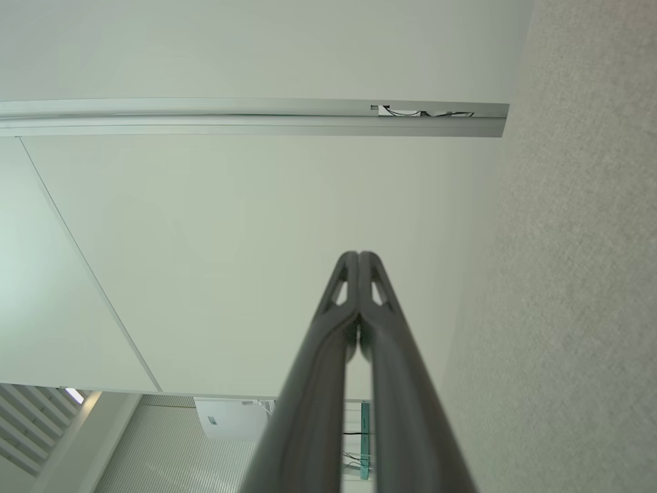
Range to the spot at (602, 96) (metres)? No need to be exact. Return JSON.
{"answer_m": 0.17}

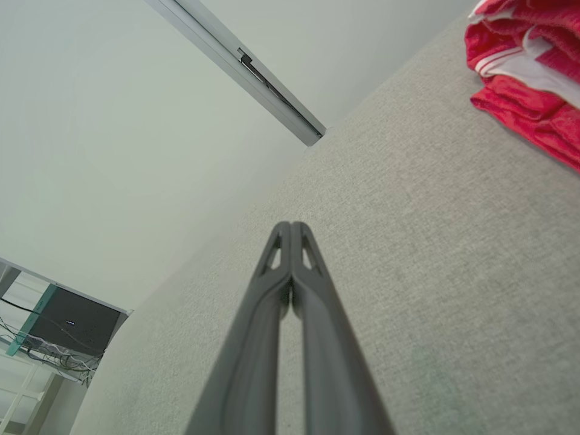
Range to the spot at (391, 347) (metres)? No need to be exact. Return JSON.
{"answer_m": 0.16}

